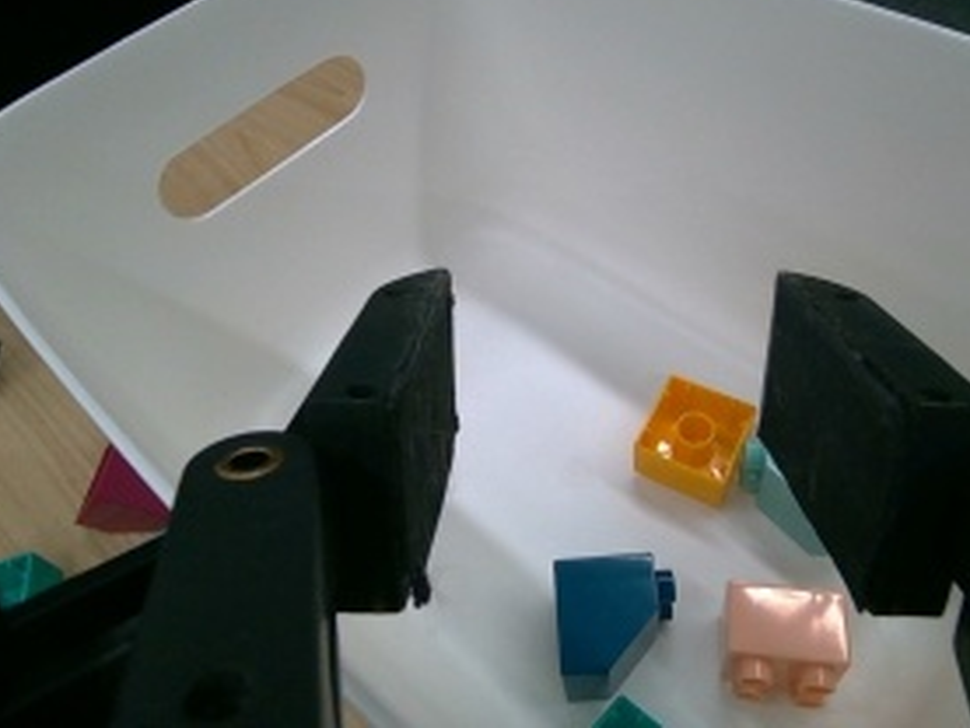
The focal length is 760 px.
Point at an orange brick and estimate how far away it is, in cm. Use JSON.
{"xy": [691, 435], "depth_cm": 26.0}
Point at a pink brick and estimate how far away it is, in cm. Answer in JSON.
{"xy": [789, 638], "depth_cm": 20.0}
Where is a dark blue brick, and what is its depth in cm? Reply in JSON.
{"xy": [607, 621], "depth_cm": 20.6}
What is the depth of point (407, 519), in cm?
7.8
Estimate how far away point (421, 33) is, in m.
0.28
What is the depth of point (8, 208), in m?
0.19
